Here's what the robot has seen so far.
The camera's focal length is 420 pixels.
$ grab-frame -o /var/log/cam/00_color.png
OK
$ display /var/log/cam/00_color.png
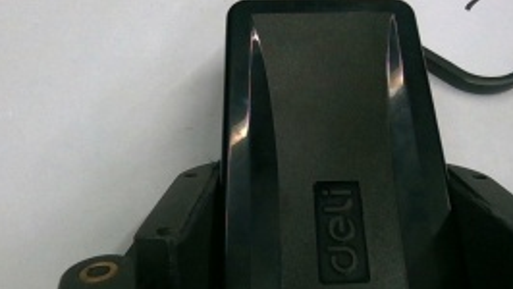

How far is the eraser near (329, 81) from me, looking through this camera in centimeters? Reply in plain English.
The camera is 9.0 centimeters from the eraser near (329, 81).
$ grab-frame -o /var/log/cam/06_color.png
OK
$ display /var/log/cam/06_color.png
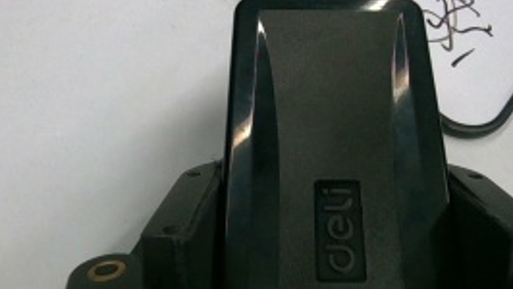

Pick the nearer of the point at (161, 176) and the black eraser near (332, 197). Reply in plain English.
the black eraser near (332, 197)
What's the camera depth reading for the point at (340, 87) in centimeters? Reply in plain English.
That's 8.8 centimeters.
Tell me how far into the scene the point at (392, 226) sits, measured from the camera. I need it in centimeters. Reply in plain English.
It's about 7.7 centimeters away.
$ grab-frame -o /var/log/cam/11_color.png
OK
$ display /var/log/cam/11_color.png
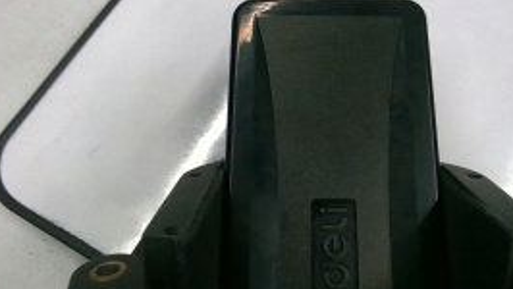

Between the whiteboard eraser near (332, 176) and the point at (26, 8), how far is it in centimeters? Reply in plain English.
Straight line: 14.7 centimeters.
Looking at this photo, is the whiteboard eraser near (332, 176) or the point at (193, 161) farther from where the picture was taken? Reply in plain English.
The farther one is the point at (193, 161).
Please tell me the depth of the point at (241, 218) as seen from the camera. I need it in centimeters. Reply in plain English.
8.1 centimeters from the camera.
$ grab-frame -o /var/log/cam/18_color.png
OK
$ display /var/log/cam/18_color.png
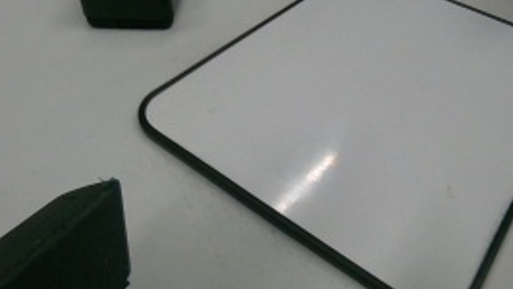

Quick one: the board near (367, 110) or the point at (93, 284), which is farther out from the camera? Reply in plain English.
The board near (367, 110) is farther.
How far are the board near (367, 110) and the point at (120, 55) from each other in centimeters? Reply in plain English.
roughly 13.5 centimeters
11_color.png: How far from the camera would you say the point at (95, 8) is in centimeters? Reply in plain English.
The camera is 16.7 centimeters from the point at (95, 8).
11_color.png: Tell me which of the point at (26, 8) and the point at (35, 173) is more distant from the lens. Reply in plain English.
The point at (26, 8), by depth.
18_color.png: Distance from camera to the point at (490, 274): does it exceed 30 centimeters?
no
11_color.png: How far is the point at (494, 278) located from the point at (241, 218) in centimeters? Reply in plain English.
Best guess: 4.5 centimeters.
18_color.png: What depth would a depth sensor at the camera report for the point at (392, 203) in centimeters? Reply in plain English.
Estimated at 16.2 centimeters.
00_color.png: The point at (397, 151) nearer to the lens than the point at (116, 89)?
yes
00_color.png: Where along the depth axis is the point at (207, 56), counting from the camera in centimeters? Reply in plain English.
Approximately 14.0 centimeters.
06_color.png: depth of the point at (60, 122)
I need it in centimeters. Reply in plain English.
Maybe 15.6 centimeters.
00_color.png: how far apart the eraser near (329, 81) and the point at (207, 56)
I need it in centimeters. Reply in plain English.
~6.1 centimeters
